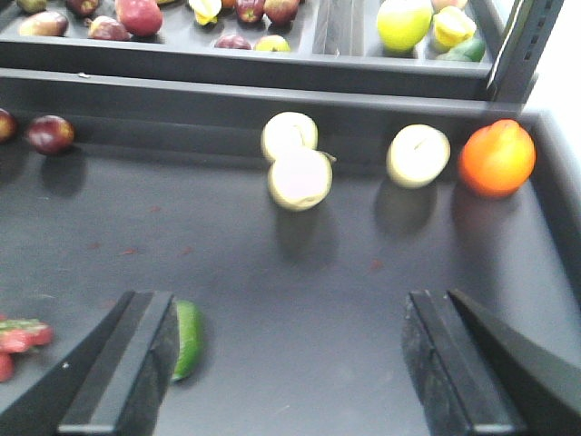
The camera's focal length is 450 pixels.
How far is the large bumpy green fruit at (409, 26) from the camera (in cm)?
90.0
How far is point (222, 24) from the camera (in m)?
1.038
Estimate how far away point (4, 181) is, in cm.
67.2
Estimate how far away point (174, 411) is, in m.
0.438
